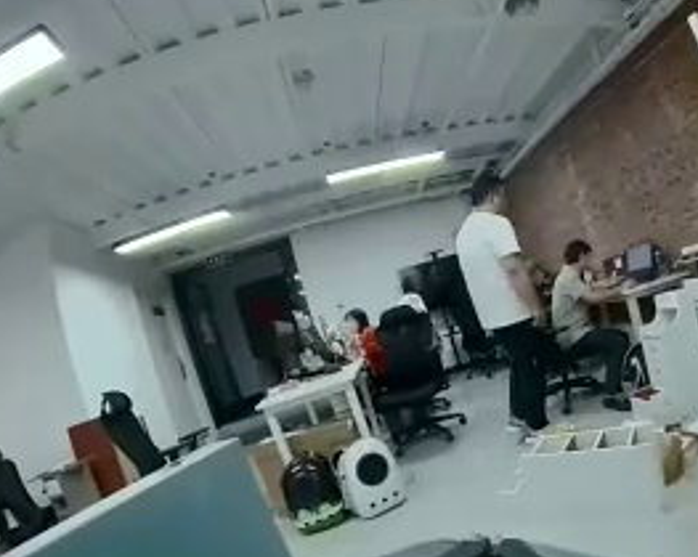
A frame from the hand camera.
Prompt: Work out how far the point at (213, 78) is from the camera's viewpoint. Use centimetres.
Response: About 278.4 cm.

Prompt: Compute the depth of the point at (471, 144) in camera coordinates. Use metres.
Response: About 4.365 m.

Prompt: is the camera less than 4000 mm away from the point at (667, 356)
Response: Yep.

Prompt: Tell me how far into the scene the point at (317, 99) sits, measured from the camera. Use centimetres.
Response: About 335.1 cm.

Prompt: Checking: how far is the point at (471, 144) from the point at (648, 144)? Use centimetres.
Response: About 216.2 cm.

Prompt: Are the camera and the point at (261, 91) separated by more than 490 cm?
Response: Nope.

